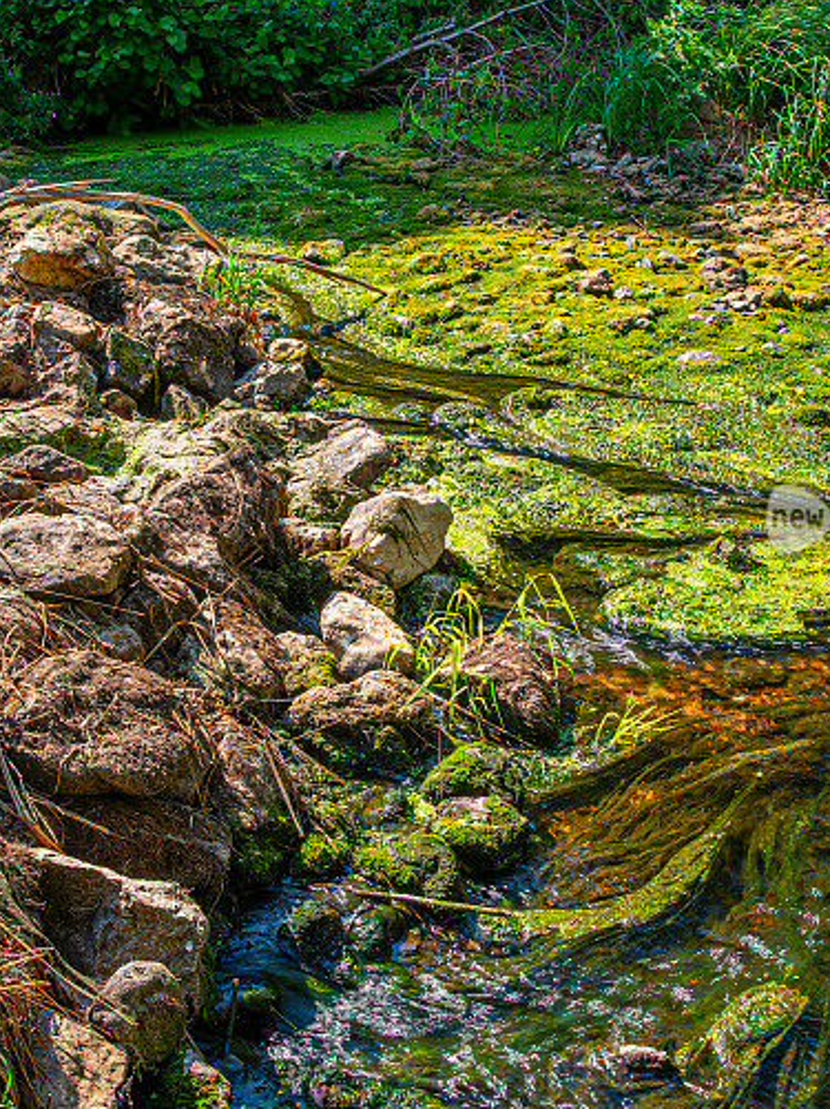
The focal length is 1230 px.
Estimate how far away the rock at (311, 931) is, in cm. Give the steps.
Edge pixels: (277, 931), (345, 931)
Physical span: about 11.2 cm
Apparent span = 345 - 277 = 68 px
Depth = focal length * physical span / apparent span = 1230 * 11.2 / 68 = 202.6 cm
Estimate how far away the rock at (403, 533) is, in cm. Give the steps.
Edge pixels: (340, 531), (447, 531)
Physical span: about 26.5 cm
Apparent span = 447 - 340 = 107 px
Depth = focal length * physical span / apparent span = 1230 * 26.5 / 107 = 304.6 cm
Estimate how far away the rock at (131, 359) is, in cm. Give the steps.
Edge pixels: (112, 326), (140, 401)
Physical span: about 25.0 cm
Apparent span = sqrt((140 - 112)^2 + (401 - 326)^2) = 80 px
Depth = focal length * physical span / apparent span = 1230 * 25.0 / 80 = 384.4 cm
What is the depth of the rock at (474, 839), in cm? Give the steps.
Edge pixels: (430, 829), (530, 829)
Physical span: about 18.4 cm
Apparent span = 530 - 430 = 100 px
Depth = focal length * physical span / apparent span = 1230 * 18.4 / 100 = 226.3 cm
